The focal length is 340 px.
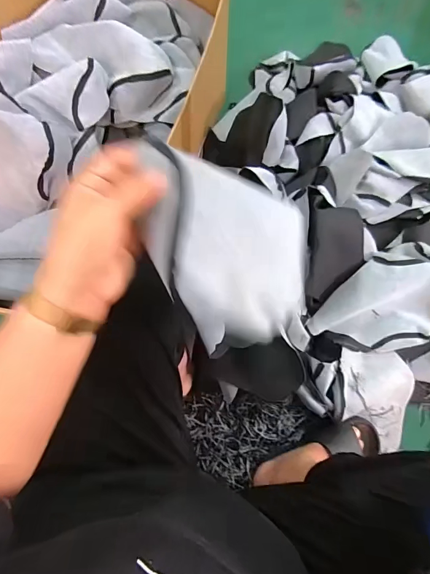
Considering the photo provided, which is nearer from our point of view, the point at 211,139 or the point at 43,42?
the point at 43,42

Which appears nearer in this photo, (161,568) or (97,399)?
(161,568)

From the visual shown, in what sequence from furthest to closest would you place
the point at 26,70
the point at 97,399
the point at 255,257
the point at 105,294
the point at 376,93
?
the point at 376,93 > the point at 26,70 > the point at 97,399 > the point at 255,257 > the point at 105,294

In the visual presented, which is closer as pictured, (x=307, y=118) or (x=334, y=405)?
(x=334, y=405)

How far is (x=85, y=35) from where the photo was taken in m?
0.688

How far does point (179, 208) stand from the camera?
0.266 metres

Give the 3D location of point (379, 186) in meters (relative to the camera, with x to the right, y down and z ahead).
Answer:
(0.340, -0.207, 0.705)

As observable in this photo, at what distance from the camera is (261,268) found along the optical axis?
34.1 cm

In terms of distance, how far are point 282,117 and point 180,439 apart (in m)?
0.646

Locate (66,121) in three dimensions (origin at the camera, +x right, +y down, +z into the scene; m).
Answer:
(-0.263, -0.294, 0.607)

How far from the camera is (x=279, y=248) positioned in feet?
1.167

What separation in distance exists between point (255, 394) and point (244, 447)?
0.104 meters

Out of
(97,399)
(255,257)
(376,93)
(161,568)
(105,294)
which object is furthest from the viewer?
(376,93)

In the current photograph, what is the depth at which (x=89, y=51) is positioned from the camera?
69.4cm

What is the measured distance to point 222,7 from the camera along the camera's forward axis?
663 millimetres

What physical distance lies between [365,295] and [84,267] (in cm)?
59.3

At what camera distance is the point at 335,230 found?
0.649 metres

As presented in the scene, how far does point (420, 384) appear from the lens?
29.60 inches

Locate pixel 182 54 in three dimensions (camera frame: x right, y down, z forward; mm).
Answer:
(-70, -506, 744)

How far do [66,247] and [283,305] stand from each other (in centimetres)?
21.2

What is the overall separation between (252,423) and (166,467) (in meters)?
0.329

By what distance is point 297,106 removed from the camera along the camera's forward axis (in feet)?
2.667

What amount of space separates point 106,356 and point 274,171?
56.0 centimetres
